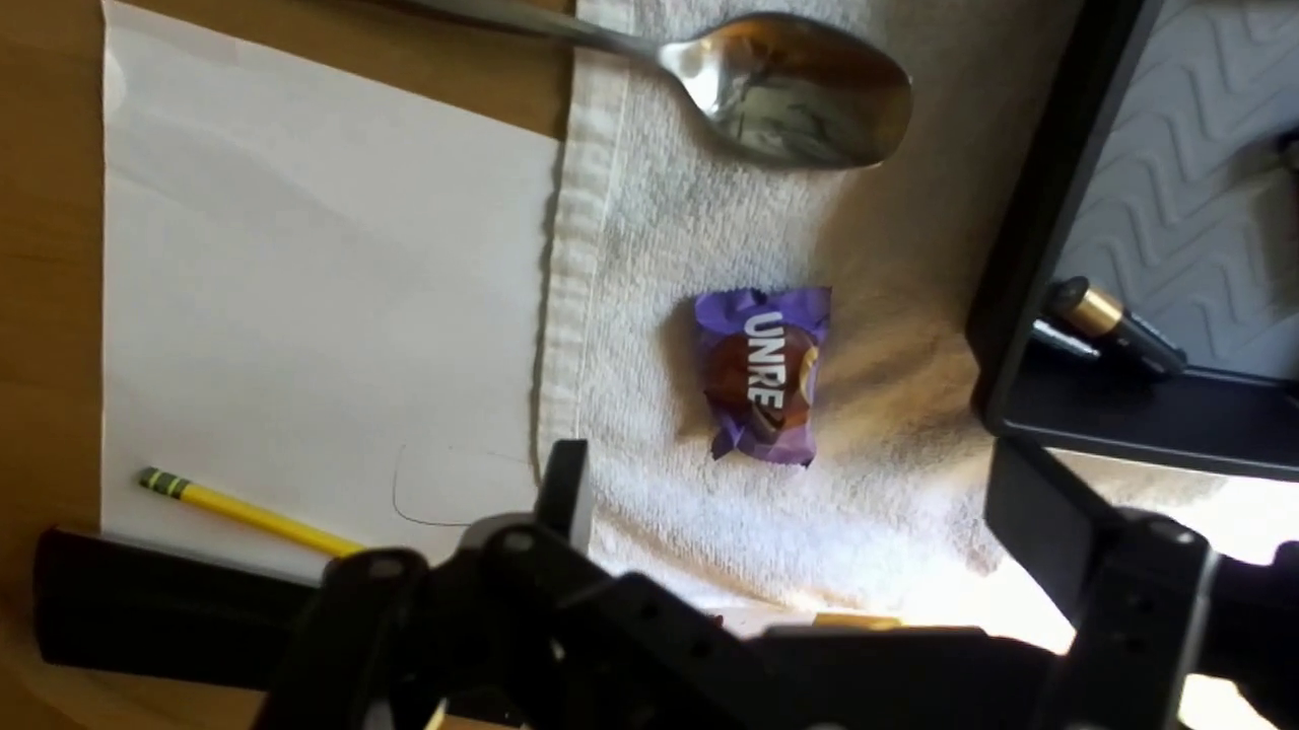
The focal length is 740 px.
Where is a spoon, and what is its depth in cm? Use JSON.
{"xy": [801, 90], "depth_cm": 20.9}
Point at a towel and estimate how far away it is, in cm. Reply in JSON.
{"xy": [661, 232], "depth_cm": 23.6}
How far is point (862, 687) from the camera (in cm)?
8.5
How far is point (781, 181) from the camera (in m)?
0.229
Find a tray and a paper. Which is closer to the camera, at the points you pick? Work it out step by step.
Tray: pixel (1055, 183), depth: about 19.0 cm
Paper: pixel (334, 274), depth: about 24.4 cm
Comparison: 19.0 < 24.4
Closer to the camera: tray
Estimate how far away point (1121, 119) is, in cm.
22.0
